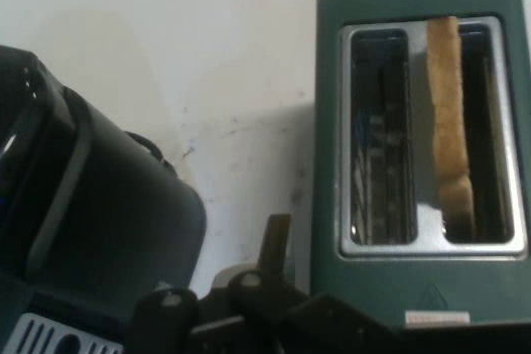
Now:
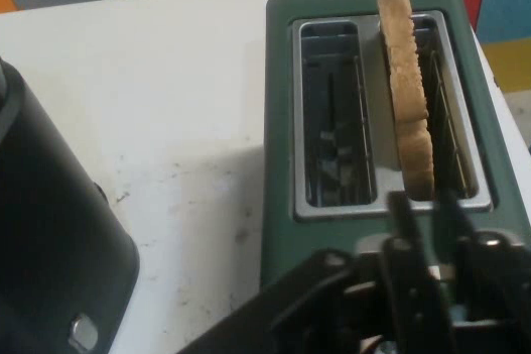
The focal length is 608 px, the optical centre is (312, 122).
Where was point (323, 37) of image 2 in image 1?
[373, 40]
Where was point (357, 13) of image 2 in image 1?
[407, 19]
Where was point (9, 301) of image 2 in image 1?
[99, 295]
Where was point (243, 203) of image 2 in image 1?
[297, 162]
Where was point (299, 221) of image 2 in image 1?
[344, 255]
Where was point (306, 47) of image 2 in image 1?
[356, 50]
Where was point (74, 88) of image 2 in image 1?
[135, 33]
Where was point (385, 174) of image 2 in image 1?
[426, 210]
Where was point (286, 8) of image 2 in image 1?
[337, 8]
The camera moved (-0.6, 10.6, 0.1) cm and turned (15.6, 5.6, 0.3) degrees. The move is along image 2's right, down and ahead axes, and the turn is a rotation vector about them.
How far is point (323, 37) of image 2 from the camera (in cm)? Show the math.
Same point in image 1: (373, 40)
Lens distortion: small
With the camera's turn undone = (373, 40) rotated by (-15.6, -5.6, -0.3) degrees = (313, 207)
Shift in y = 207 − 37 = 170 px
Pixels from centre = 207 − 122 = 85 px
Depth = (focal length × move down − pixels from centre × move ahead) / shift = (608 × 10.6 − 85 × 0.1) / 170 = (6444.8 − 8.5) / 170 = 6436.3 / 170 = 37.9 cm
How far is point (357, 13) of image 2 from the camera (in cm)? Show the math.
Same point in image 1: (407, 19)
Lens distortion: small
With the camera's turn undone = (407, 19) rotated by (-15.6, -5.6, -0.3) degrees = (346, 186)
Shift in y = 186 − 13 = 173 px
Pixels from centre = 186 − 122 = 64 px
Depth = (focal length × move down − pixels from centre × move ahead) / shift = (608 × 10.6 − 64 × 0.1) / 173 = (6444.8 − 6.4) / 173 = 6438.4 / 173 = 37.2 cm
